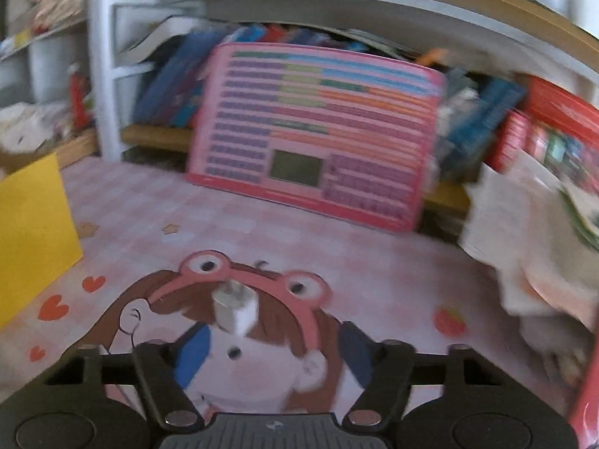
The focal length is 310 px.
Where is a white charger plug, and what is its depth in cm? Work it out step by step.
Location: (237, 311)
Edges: (213, 308), (258, 308)
Apparent size = 258 − 213 = 45 px
True size ≈ 3.3 cm
Distance from the camera = focal length × true size ÷ apparent size = 310 × 3.3 ÷ 45 = 22.7 cm
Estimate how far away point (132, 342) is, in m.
0.216
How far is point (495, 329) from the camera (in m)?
0.238
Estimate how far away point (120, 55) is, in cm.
42.0
